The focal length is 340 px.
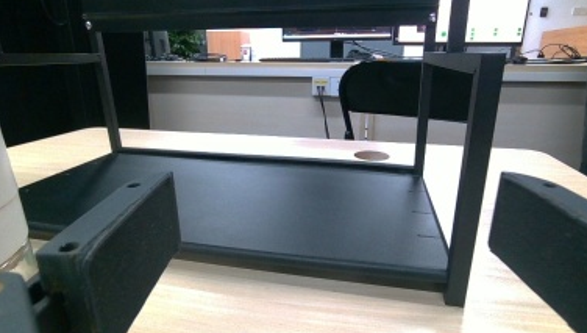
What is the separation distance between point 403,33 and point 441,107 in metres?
0.936

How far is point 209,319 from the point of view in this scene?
232 millimetres

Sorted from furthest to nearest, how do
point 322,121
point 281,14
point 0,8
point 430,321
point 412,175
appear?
1. point 322,121
2. point 0,8
3. point 412,175
4. point 281,14
5. point 430,321

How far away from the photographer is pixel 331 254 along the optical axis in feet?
0.919

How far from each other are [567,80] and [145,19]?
165.0 centimetres

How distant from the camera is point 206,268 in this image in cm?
28.7

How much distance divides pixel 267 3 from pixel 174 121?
1.646m

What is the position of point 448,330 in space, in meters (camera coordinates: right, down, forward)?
(0.102, 0.108, 0.221)

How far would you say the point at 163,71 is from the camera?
175.5cm

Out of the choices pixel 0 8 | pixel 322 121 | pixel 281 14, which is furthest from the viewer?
pixel 322 121

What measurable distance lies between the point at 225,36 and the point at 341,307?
14.093 ft

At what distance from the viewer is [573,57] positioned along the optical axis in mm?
1573

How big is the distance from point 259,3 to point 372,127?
1.302 metres

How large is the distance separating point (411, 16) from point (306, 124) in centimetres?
139.0

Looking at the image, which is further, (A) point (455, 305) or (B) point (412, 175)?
(B) point (412, 175)

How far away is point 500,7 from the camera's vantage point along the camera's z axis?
1.574m

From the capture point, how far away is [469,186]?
0.222 metres

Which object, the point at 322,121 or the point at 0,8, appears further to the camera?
the point at 322,121

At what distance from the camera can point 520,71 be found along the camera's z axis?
1.390m

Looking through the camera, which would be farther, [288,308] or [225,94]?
[225,94]

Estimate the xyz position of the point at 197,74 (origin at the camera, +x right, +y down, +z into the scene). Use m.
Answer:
(-0.486, -0.468, 1.730)

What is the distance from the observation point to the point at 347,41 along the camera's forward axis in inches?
78.08

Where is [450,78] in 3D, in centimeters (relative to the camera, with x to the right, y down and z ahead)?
(44.6, -24.8, 94.6)
